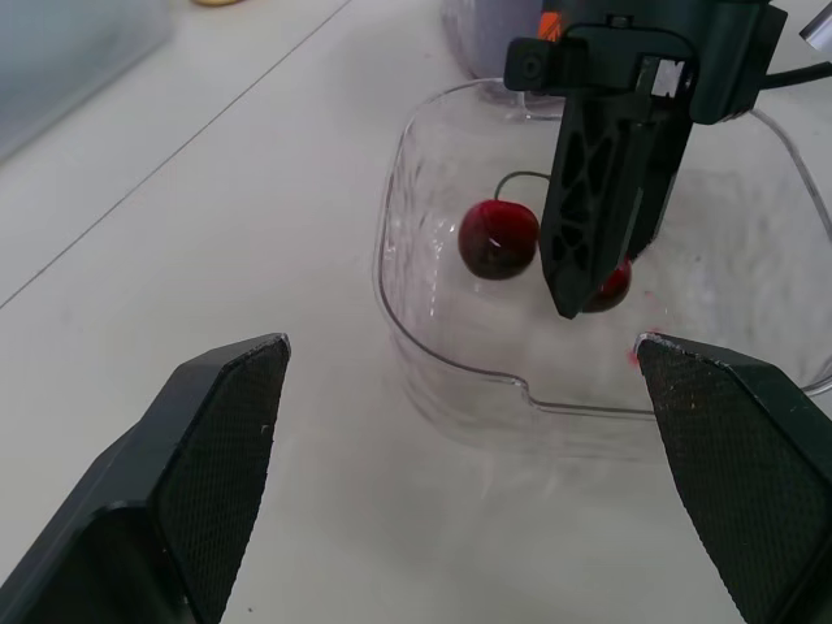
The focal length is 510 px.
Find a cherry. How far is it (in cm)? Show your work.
Pixel: (498, 230)
Opposite edges: (492, 278), (503, 201)
Span in pixels = √((503 − 492)² + (278 − 201)²) = 78 px
Physical span ≈ 3.7 cm
Distance from the camera = focal length × physical span ÷ span in pixels = 510 × 3.7 ÷ 78 = 24.2 cm
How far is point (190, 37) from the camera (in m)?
0.40
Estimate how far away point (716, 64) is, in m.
0.13
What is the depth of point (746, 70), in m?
0.13
